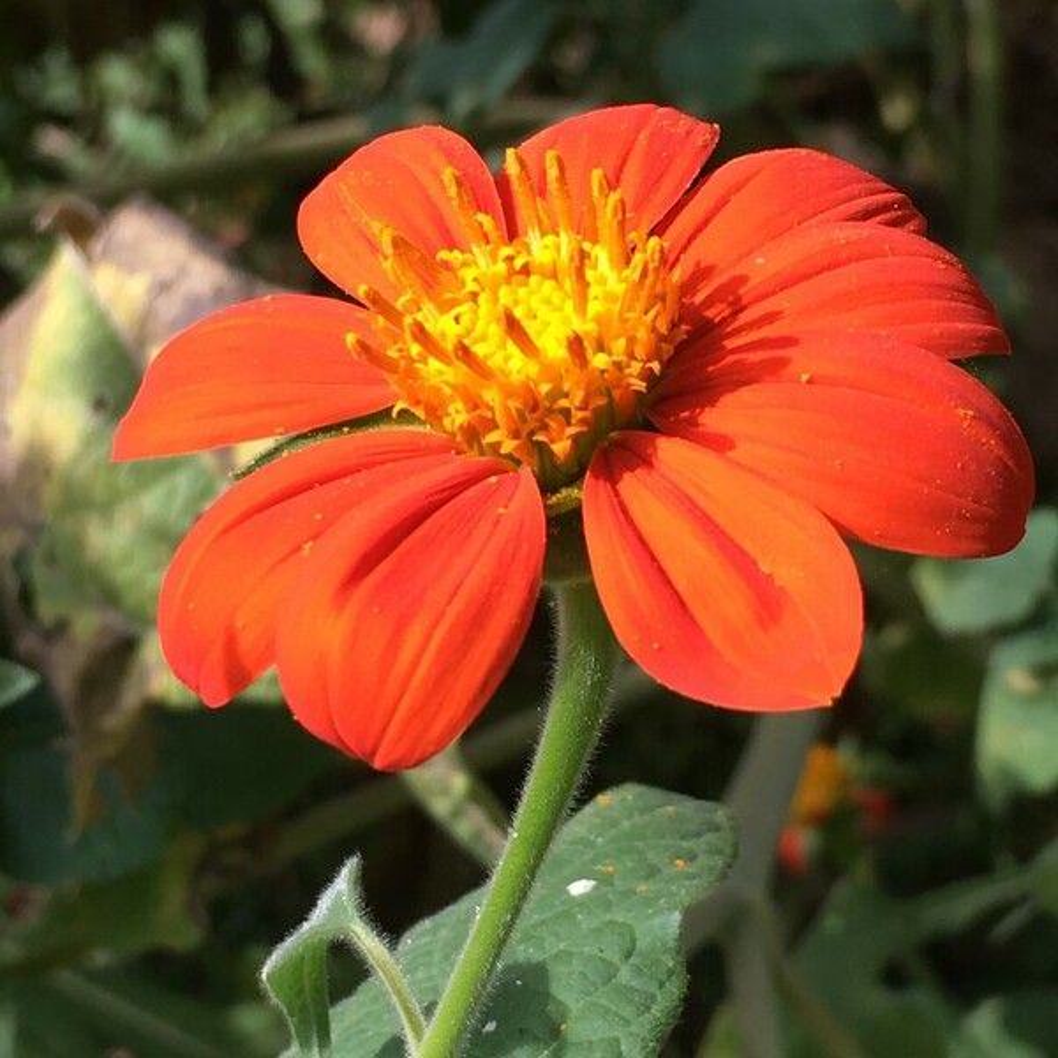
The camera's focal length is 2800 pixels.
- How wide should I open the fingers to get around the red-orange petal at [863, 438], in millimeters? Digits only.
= 13
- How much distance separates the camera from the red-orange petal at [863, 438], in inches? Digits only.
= 7.7
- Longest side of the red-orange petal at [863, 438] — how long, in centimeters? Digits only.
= 2.7
